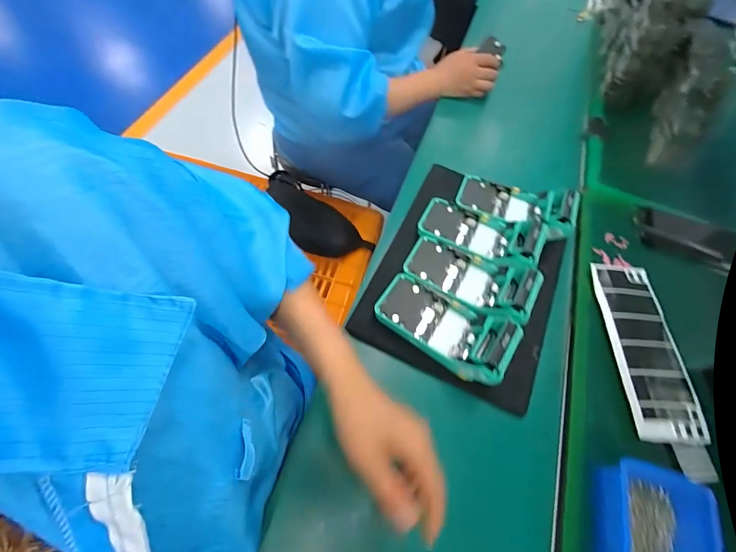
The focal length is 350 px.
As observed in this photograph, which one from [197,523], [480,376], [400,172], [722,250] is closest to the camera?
[197,523]

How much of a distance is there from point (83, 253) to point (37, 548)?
13.1 cm

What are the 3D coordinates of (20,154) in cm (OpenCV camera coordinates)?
(-14.8, -5.2, 14.9)

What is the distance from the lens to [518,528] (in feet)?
1.838

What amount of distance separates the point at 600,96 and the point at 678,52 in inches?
6.36

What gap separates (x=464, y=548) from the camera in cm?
54.9

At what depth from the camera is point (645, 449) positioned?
16.22 inches

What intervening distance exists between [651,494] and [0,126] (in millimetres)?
615

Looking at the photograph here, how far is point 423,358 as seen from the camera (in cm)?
45.1

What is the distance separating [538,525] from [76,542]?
0.636m

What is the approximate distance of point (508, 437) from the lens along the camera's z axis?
722mm

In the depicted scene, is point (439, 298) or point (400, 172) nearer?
point (439, 298)

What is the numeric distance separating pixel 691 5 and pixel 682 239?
56.1 cm

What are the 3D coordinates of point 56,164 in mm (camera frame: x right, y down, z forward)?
(-141, -50, 157)

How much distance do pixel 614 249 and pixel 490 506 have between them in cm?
48.6

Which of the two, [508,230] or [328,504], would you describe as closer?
[508,230]

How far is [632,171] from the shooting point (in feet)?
3.833

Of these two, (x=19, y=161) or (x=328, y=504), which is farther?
(x=328, y=504)

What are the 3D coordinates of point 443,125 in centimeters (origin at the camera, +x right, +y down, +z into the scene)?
(15.0, -30.0, 70.0)

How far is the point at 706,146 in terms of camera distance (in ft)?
3.497

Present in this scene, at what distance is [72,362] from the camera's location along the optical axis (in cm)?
14.1

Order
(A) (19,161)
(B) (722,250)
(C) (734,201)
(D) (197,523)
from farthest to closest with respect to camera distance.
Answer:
(C) (734,201)
(B) (722,250)
(D) (197,523)
(A) (19,161)

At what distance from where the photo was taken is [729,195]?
42.08 inches
